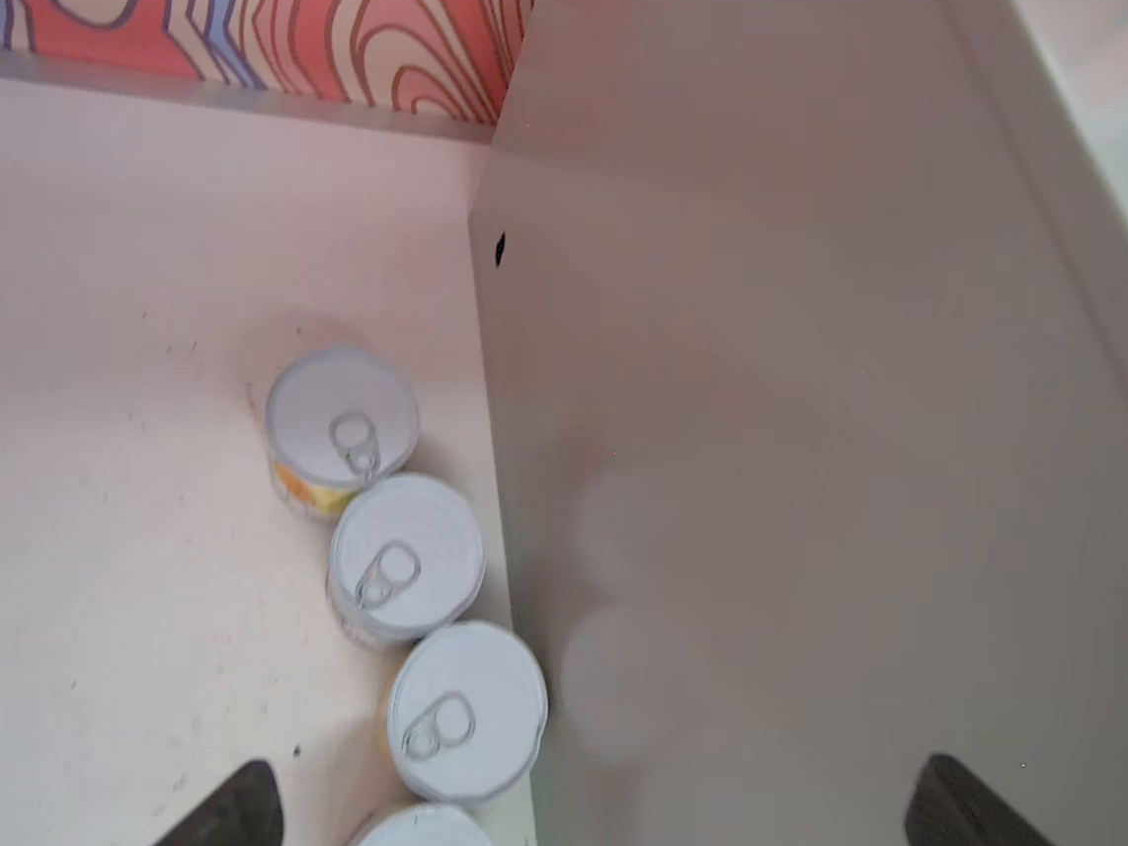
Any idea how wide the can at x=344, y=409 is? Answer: Roughly 7.9 cm
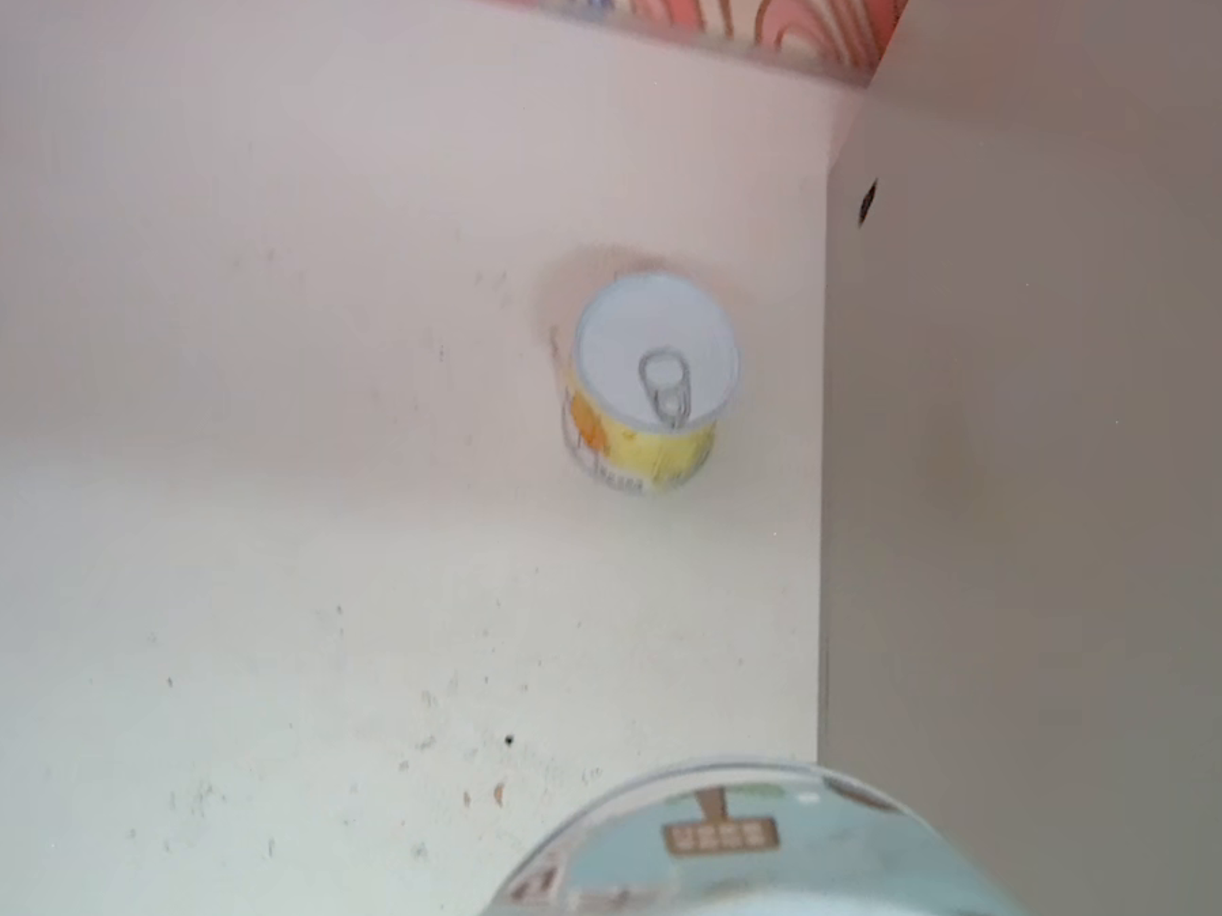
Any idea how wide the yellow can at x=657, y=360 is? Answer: Roughly 6.9 cm
